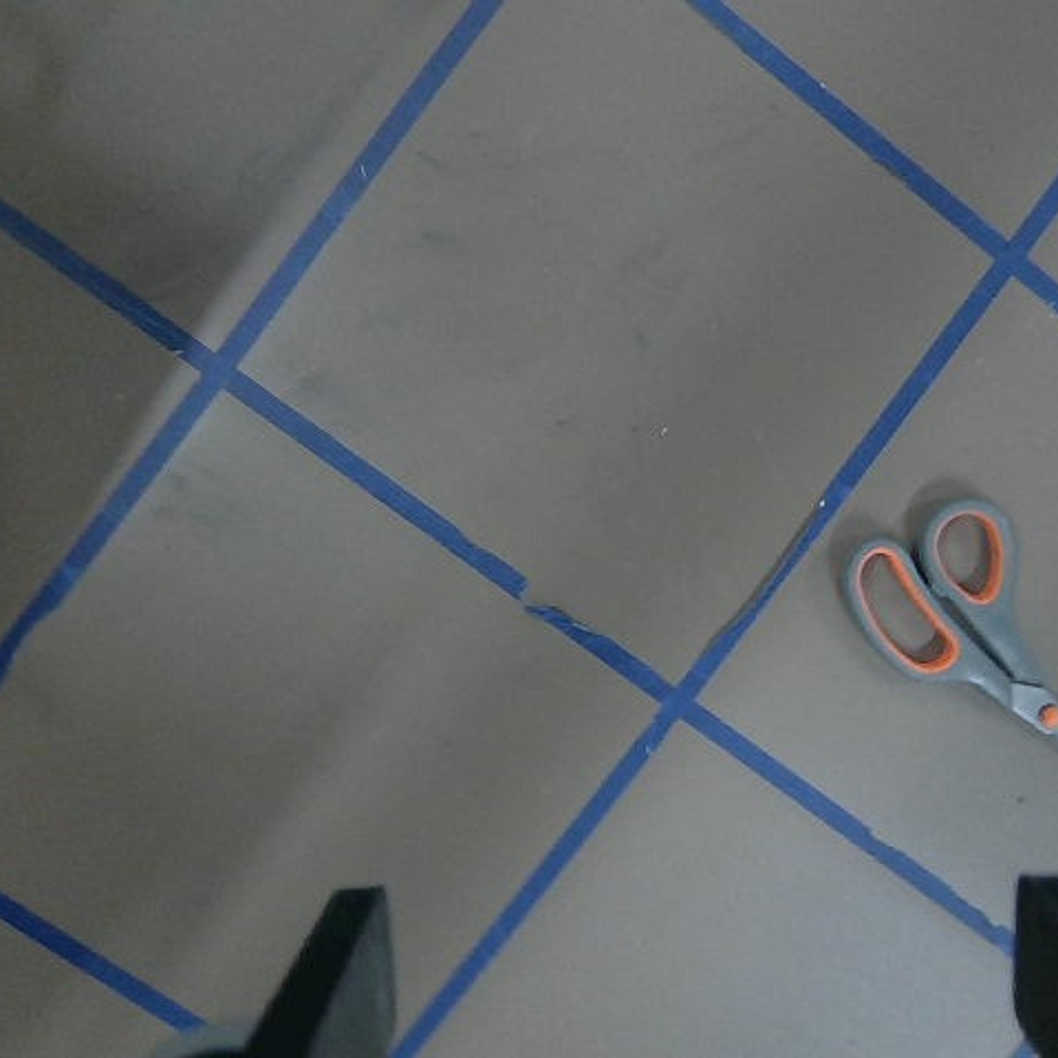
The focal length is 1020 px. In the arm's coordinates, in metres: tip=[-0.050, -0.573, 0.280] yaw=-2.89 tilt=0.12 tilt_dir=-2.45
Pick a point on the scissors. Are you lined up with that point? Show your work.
Scissors: pixel (975, 649)
Spot straight below the gripper: (581, 634)
Error right in the picture ≈ 0.171 m
Error up in the picture ≈ -0.011 m
Picture right, in the arm's axes = (cos(yaw), sin(yaw)) = (cos(-2.89), sin(-2.89)) = (-0.969, -0.249)
Picture up, in the arm's axes = (-sin(yaw), cos(yaw)) = (0.249, -0.969)
Move = error right × picture right + error up × picture up = 0.171 × (-0.969, -0.249) + (-0.011) × (0.249, -0.969) = (-0.168, -0.032) m
Goal = tip + move = (-0.050, -0.573) + (-0.168, -0.032) = (-0.218, -0.605) m
Length of the move = √((-0.168)² + (-0.032)²) = 0.171 m
Lined up (within 0.02 m)? 0.171 ≥ 0.02, so no
